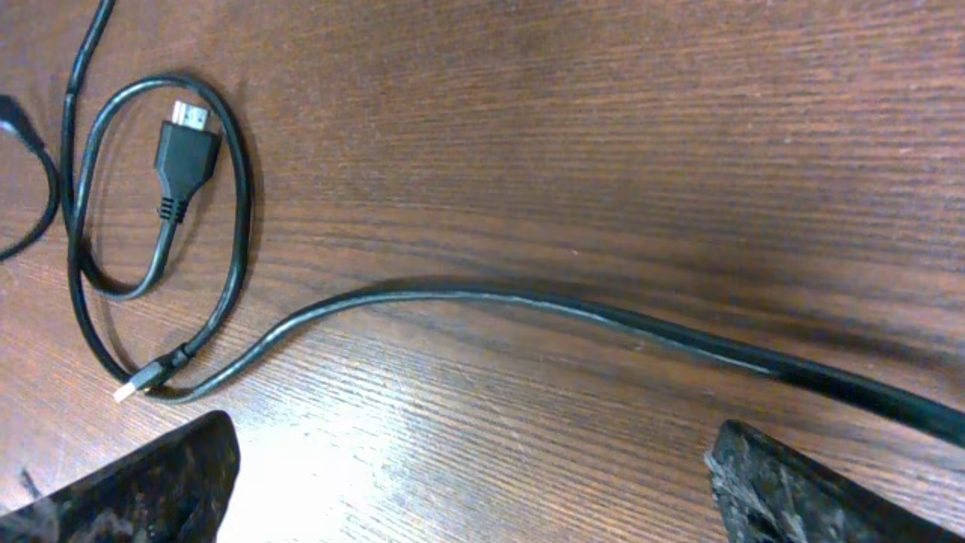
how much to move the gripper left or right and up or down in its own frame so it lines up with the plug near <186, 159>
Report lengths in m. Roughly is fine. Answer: left 0.13 m, up 0.03 m
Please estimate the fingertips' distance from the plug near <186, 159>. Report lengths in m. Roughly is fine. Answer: 0.19 m
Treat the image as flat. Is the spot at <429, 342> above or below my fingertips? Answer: above
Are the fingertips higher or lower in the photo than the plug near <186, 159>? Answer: lower
